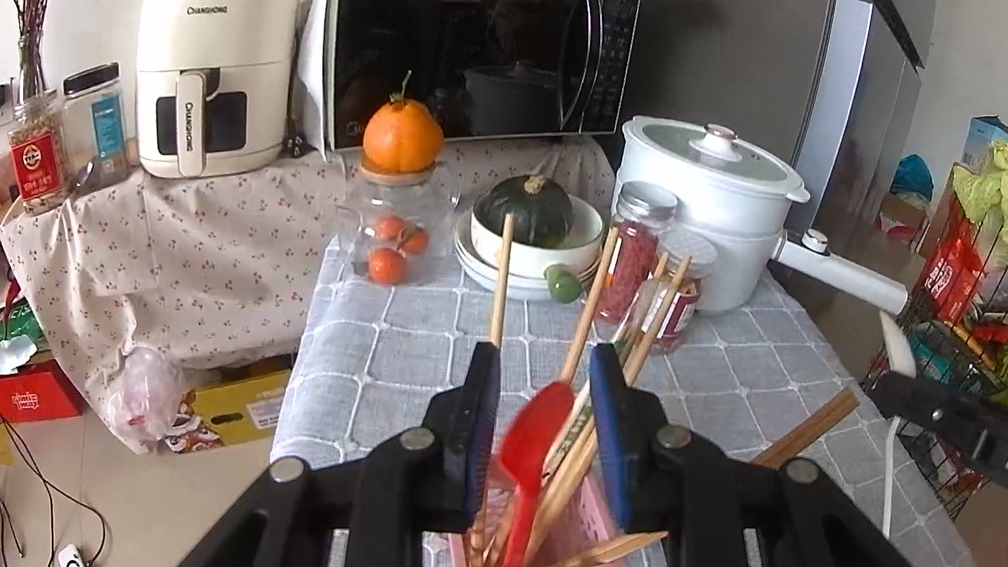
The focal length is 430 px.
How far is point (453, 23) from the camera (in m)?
0.460
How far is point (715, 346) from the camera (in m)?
0.445
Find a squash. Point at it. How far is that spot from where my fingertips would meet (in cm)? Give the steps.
Where the fingertips would meet: at (542, 360), depth ≈ 13.1 cm
Squash: at (540, 207), depth ≈ 45.4 cm
Forward = object depth − fingertip depth = 45.4 − 13.1 = 32.3 cm
Right of the fingertips ≈ -0.3 cm
Down from the fingertips ≈ -7.7 cm
Straight-line distance = √(forward² + right² + down²) = √(32.3² + (-0.3)² + (-7.7)²) = 33.2 cm
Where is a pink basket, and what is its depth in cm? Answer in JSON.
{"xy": [583, 524], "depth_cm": 19.0}
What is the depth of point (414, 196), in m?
0.434
